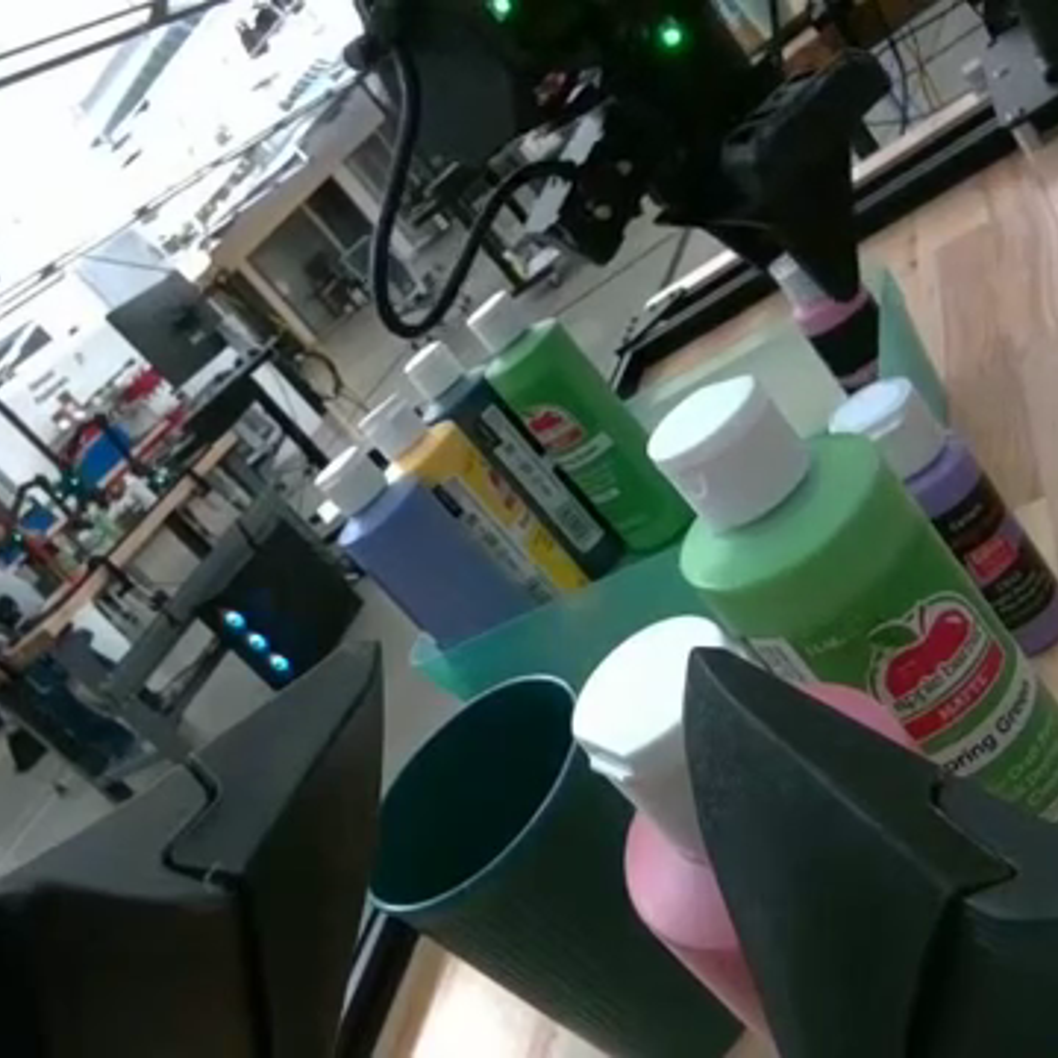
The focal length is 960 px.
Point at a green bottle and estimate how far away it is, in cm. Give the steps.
Position in the image: (539, 371)
Edge pixels: (547, 448), (613, 394)
Size in the image = sqrt((613 - 547)^2 + (448 - 394)^2) = 85 px
True size ≈ 4.6 cm
Depth = focal length * true size / size in the image = 960 * 4.6 / 85 = 52.0 cm
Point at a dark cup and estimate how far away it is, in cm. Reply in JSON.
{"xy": [533, 912], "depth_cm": 23.6}
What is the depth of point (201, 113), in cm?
457.4
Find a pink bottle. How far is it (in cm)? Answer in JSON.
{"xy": [624, 721], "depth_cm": 13.1}
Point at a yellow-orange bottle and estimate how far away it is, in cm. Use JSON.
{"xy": [430, 454], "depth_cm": 47.8}
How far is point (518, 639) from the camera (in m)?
0.440
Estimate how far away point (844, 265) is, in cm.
40.0
